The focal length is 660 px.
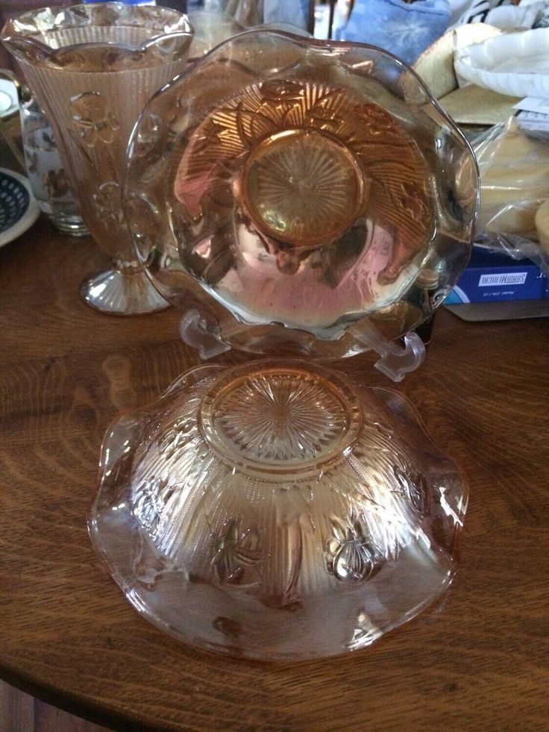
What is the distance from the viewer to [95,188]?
19.6 inches

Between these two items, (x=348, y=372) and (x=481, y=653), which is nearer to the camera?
(x=481, y=653)

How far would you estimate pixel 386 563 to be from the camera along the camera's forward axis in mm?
352

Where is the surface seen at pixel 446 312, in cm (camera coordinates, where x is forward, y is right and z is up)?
(55, 14, 5)

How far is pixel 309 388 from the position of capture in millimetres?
417

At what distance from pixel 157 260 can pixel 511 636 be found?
277 mm

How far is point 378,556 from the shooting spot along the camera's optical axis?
0.35m

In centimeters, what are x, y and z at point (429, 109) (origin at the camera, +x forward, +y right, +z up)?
(35, 8, 14)

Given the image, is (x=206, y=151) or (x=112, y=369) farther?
(x=112, y=369)

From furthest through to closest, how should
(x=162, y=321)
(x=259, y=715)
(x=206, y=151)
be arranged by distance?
(x=162, y=321), (x=206, y=151), (x=259, y=715)

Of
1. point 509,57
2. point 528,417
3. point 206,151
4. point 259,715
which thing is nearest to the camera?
point 259,715

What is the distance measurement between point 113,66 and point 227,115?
0.40ft

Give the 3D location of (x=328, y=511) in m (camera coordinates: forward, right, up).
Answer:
(0.35, 0.03, -0.08)

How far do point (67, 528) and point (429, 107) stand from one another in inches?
11.9

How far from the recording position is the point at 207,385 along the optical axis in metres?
0.43

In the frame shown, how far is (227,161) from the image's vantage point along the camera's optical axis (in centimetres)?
37

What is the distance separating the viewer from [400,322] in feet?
1.28

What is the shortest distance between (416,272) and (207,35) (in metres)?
0.56

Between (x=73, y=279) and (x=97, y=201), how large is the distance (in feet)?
0.34

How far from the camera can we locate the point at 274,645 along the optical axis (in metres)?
0.31

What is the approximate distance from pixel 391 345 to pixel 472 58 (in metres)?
0.43

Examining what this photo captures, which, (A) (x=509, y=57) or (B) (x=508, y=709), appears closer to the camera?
(B) (x=508, y=709)

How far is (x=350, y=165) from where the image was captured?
37 cm
